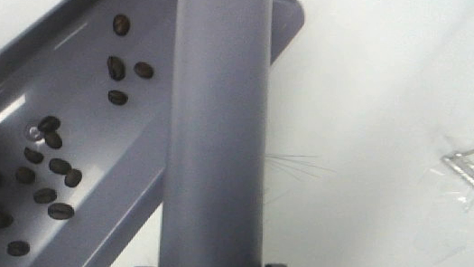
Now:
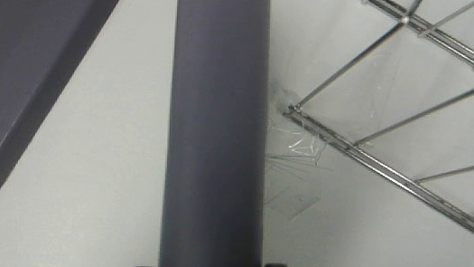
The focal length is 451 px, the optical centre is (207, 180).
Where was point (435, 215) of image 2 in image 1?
out of view
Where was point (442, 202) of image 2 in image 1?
out of view
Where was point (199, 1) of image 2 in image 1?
moved
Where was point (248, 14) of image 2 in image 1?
moved
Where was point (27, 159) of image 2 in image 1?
hidden
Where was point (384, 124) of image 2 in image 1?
out of view
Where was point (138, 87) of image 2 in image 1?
[322, 106]
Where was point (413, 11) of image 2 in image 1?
out of view
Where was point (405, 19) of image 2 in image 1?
out of view
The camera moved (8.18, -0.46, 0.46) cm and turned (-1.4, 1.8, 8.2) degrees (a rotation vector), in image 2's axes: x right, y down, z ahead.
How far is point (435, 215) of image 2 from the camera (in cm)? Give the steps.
Match in image 1: out of view, so can't triangulate
Depth by eye ~ 24.4 cm
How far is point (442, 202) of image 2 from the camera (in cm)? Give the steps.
Match in image 1: out of view, so can't triangulate
Depth by eye ~ 24.6 cm
